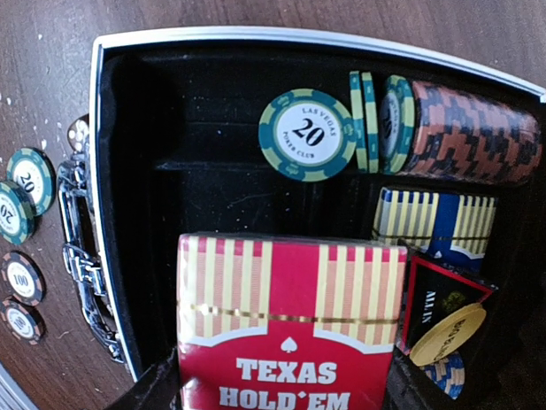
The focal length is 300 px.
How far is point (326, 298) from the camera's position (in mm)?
79

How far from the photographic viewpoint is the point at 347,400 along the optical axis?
7.5 centimetres

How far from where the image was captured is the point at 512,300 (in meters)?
0.119

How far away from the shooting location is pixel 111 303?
114 millimetres

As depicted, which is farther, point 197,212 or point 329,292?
point 197,212

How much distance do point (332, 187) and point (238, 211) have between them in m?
0.044

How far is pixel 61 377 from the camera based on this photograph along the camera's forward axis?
0.177m

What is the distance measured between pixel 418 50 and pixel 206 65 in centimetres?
8.1

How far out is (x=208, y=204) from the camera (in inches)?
5.32

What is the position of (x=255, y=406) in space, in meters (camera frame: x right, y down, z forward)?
(-0.005, 0.059, 0.075)

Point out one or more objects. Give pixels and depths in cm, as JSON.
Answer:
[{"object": "red-yellow card box", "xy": [290, 304], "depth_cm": 7.9}, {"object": "green chip", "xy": [306, 135], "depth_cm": 11.6}, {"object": "blue-striped deck", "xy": [436, 220], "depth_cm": 12.1}]

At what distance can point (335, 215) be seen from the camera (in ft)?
0.457

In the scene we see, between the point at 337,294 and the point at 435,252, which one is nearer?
the point at 337,294

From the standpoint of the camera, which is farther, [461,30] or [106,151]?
[461,30]

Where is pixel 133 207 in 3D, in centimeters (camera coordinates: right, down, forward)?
(-5.7, 0.1, 11.3)

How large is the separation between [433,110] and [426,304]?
0.279 feet

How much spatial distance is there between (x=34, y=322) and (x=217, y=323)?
178 millimetres

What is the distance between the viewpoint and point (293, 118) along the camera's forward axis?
117mm
